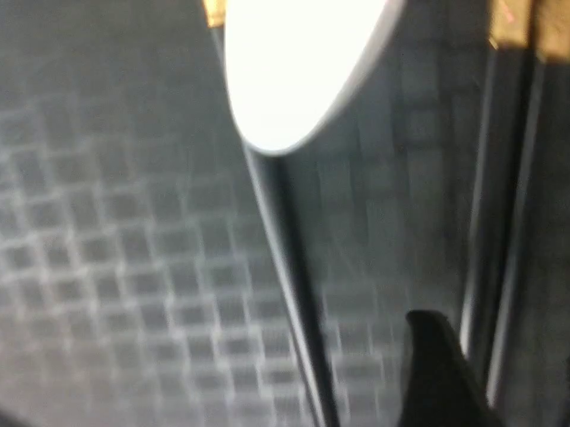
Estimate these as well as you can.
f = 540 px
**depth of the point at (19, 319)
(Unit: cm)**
15.0 centimeters

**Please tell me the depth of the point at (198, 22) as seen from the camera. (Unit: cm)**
12.1 centimeters

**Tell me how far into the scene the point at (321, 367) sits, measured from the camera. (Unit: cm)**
15.0 centimeters

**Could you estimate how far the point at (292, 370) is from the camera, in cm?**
15.1 centimeters

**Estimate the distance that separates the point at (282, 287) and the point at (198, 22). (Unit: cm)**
6.8 centimeters

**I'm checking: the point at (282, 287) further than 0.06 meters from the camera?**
Yes

